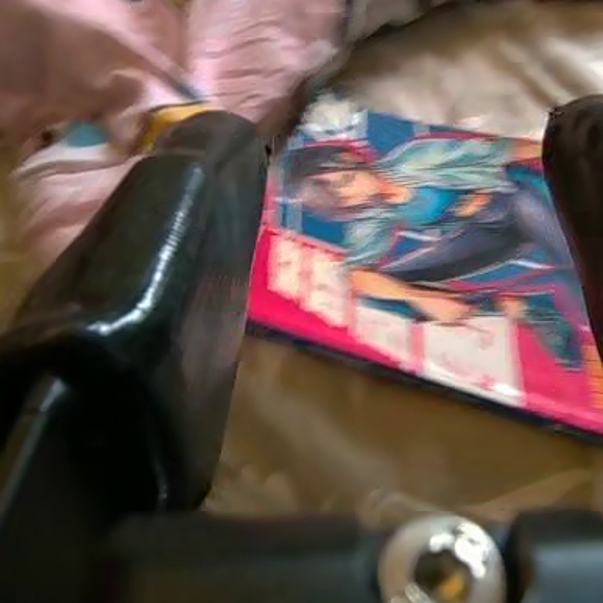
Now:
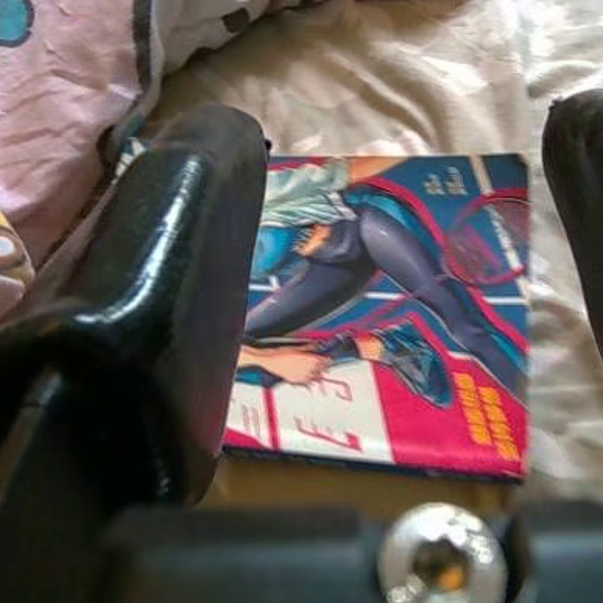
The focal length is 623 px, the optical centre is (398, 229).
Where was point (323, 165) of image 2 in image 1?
[485, 142]
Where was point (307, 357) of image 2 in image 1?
[456, 304]
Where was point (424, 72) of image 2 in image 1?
[588, 76]
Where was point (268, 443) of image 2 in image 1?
[413, 368]
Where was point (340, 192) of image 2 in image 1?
[501, 167]
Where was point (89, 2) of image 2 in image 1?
out of view
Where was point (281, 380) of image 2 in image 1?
[430, 319]
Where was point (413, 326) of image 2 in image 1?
[553, 296]
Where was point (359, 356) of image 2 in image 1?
[502, 312]
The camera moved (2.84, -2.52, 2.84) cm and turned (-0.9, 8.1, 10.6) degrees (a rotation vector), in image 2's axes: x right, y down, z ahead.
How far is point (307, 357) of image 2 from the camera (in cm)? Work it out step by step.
Match in image 1: (456, 304)
Lens distortion: small
With the camera's turn undone = (456, 304) rotated by (0.9, -8.1, -10.6) degrees = (380, 290)
Shift in x = 380 - 307 = 73 px
Pixels from centre = 380 - 398 = -18 px
Depth = (focal length · move right - pixels from centre · move ahead) / shift = (623 · 2.84 - (-18) · 2.84) / 73 = (1769.32 - (-51.12)) / 73 = 1820.44 / 73 = 24.9 cm
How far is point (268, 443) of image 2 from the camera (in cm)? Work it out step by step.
Match in image 1: (413, 368)
Lens distortion: small
With the camera's turn undone = (413, 368) rotated by (0.9, -8.1, -10.6) degrees = (350, 361)
Shift in x = 350 - 268 = 82 px
Pixels from centre = 350 - 398 = -48 px
Depth = (focal length · move right - pixels from centre · move ahead) / shift = (623 · 2.84 - (-48) · 2.84) / 82 = (1769.32 - (-136.32)) / 82 = 1905.64 / 82 = 23.2 cm
